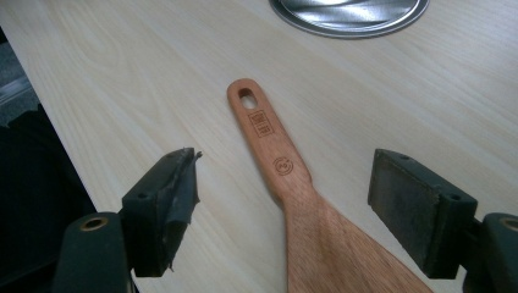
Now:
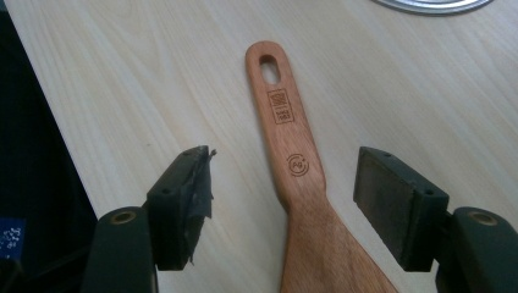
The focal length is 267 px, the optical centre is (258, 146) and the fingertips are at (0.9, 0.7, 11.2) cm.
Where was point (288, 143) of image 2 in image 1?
[272, 151]
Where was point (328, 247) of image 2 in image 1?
[323, 230]
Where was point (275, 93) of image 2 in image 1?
[255, 114]
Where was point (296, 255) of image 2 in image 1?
[296, 243]
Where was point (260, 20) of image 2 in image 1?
[235, 66]
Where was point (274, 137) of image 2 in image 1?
[259, 148]
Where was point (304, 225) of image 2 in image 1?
[298, 214]
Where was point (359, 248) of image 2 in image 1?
[353, 227]
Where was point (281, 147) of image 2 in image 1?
[266, 154]
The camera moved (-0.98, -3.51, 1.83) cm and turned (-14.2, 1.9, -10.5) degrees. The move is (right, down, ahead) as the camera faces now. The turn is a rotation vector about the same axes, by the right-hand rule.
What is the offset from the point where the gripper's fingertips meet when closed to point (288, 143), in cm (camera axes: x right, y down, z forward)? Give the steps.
Same point in image 1: (272, 151)
Lens distortion: small
Without the rotation = (272, 151) rotated by (14.2, -1.9, 10.5) degrees = (268, 86)
Shift in y = 86 - 143 = -57 px
Pixels from centre = 86 - 146 = -60 px
Depth = (focal length * move down - pixels from centre * move ahead) / shift = (267 * (-3.51) - (-60) * 1.83) / (-57) = (-937.17 - (-109.8)) / (-57) = -827.37 / (-57) = 14.5 cm
Right of the camera = (x - centre x) * depth / focal length = (288 - 258) * 14.5 / 267 = 1.6 cm
Down from the camera = (y - centre y) * depth / focal length = (143 - 146) * 14.5 / 267 = -0.2 cm
Offset = (right, down, depth) - fingertips = (1.6, -0.2, 14.5) - (0.9, 0.7, 11.2) = (0.7, -0.9, 3.3) cm
Between the fingers? no
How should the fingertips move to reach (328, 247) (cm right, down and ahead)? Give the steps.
Same point in image 1: (323, 230)
Lens distortion: small
Without the rotation = (323, 230) rotated by (14.2, -1.9, 10.5) degrees = (301, 170)
Shift in y = 170 - 247 = -77 px
Pixels from centre = 170 - 146 = 24 px
Depth = (focal length * move down - pixels from centre * move ahead) / shift = (267 * (-3.51) - 24 * 1.83) / (-77) = (-937.17 - 43.92) / (-77) = -981.09 / (-77) = 12.7 cm
Right of the camera = (x - centre x) * depth / focal length = (328 - 258) * 12.7 / 267 = 3.3 cm
Down from the camera = (y - centre y) * depth / focal length = (247 - 146) * 12.7 / 267 = 4.8 cm
Offset = (right, down, depth) - fingertips = (3.3, 4.8, 12.7) - (0.9, 0.7, 11.2) = (2.4, 4.1, 1.5) cm
Between the fingers? no
